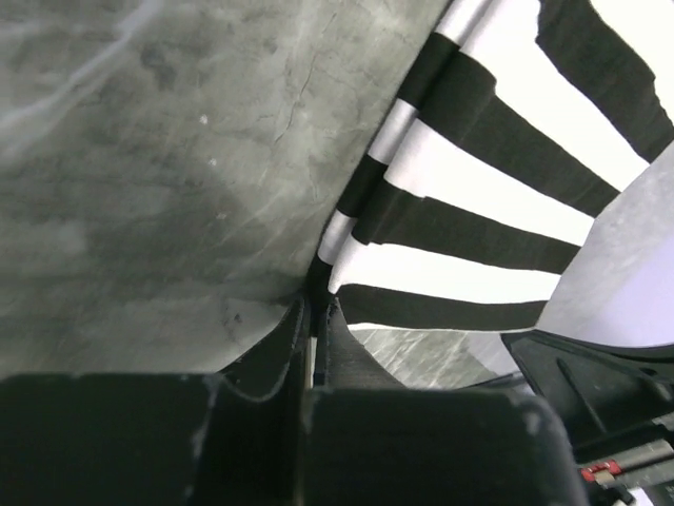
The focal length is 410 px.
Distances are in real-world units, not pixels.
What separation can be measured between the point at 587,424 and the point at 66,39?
0.988 ft

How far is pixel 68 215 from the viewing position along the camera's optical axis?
85 mm

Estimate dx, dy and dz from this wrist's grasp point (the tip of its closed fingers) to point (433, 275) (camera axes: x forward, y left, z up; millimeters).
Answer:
(27, -48, 9)

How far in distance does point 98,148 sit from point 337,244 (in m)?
0.077

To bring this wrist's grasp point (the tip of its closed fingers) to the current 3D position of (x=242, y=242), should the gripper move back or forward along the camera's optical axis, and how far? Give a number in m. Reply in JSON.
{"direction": "back", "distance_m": 0.030}

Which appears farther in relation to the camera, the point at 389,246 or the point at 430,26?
the point at 389,246

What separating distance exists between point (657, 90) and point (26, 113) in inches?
9.25

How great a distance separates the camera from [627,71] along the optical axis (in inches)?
6.46

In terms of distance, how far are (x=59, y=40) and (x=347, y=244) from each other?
0.091 metres

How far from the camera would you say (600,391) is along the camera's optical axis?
24.6cm

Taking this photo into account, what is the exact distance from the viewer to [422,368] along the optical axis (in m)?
0.289

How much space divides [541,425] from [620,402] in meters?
0.270

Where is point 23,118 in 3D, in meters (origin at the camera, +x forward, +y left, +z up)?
(0.071, 0.054, 0.024)

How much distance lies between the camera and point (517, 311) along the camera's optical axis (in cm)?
24.0

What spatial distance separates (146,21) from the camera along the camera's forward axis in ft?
0.240

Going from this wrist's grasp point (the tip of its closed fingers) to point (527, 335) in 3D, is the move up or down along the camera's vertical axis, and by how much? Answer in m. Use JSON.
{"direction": "down", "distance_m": 0.033}

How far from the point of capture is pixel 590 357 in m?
0.251

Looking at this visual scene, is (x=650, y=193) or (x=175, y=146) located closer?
(x=175, y=146)

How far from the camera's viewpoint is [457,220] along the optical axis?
0.163 meters

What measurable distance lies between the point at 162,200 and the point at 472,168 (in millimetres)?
107

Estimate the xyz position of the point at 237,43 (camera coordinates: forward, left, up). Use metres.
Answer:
(0.085, 0.020, 0.044)

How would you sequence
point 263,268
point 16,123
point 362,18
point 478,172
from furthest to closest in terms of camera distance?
point 478,172
point 263,268
point 362,18
point 16,123

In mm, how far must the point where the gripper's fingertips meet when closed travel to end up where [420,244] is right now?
45

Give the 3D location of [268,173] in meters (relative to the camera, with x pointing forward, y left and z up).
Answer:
(0.109, 0.018, 0.022)

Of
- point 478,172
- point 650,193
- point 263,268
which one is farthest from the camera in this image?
point 650,193

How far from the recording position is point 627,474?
230mm

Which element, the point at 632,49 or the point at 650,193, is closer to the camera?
the point at 632,49
